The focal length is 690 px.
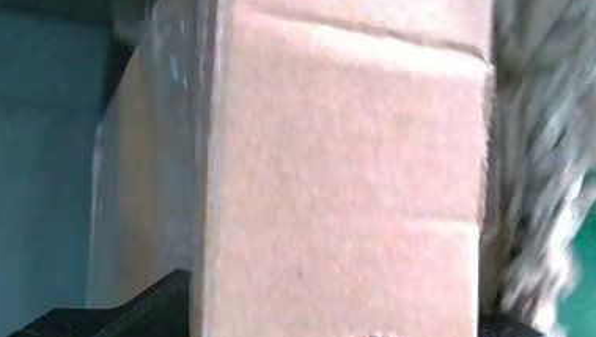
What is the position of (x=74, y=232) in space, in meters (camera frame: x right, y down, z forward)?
(-0.109, 0.031, 0.326)

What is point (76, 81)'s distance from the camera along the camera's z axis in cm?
32.1

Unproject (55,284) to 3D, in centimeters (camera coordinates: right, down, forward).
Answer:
(-11.9, 5.6, 32.4)

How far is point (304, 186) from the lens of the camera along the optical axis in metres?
0.120

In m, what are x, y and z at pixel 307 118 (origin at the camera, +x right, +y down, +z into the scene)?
(0.001, -0.008, 0.121)

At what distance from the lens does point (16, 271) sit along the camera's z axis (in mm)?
318

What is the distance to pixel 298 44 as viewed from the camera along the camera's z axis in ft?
0.403

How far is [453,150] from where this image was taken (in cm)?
12.8

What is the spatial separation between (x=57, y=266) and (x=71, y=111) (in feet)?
0.248

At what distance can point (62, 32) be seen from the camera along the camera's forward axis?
1.043 ft

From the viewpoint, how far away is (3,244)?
12.46 inches

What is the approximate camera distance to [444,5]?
0.131 metres

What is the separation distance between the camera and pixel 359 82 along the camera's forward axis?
0.125m
